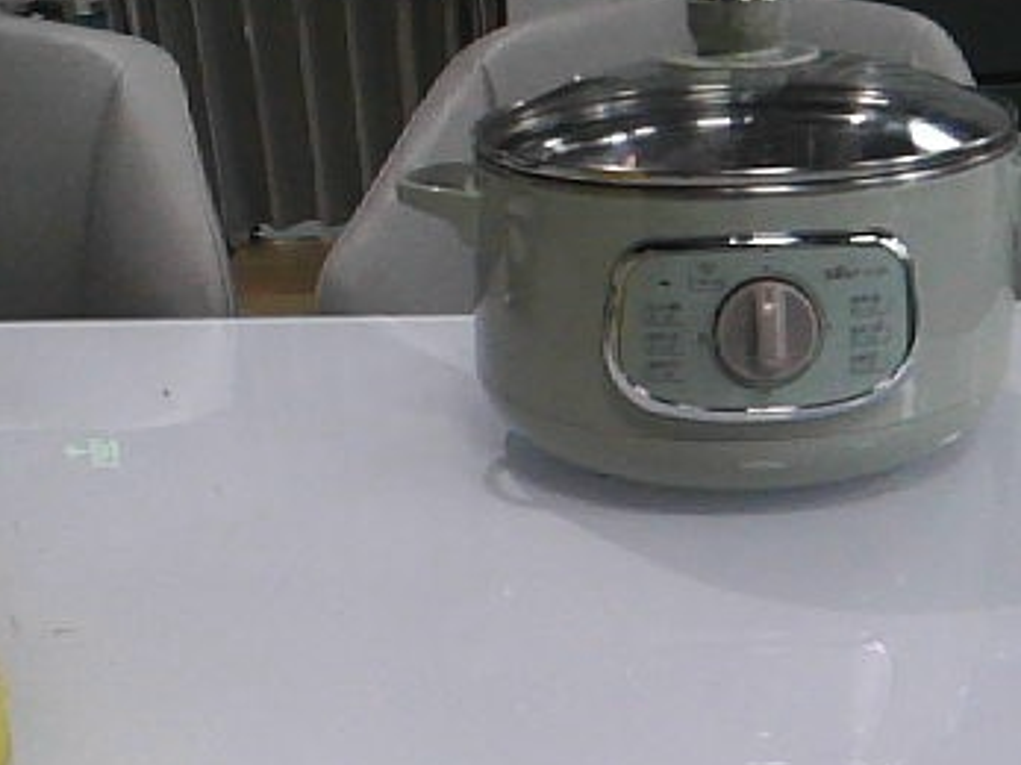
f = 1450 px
Input: Looking at the grey electric pot, how wide is it? In millimetres, please.
Output: approximately 255 millimeters
Input: What depth does the camera see the grey electric pot at? In millimetres, please.
Output: approximately 545 millimeters
